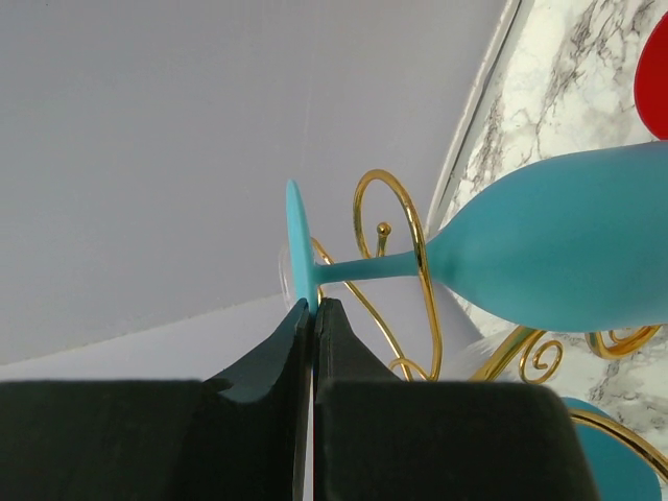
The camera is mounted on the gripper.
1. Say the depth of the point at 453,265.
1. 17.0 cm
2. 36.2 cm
1. 17.0 cm
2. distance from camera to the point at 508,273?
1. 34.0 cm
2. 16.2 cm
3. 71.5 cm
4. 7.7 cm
2. 16.2 cm
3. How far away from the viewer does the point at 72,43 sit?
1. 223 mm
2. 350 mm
2. 350 mm
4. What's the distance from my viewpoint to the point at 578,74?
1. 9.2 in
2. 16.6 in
2. 16.6 in
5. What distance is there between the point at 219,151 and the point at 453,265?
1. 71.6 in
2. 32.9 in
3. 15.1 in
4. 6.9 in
3. 15.1 in
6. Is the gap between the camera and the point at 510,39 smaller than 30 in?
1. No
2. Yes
2. Yes
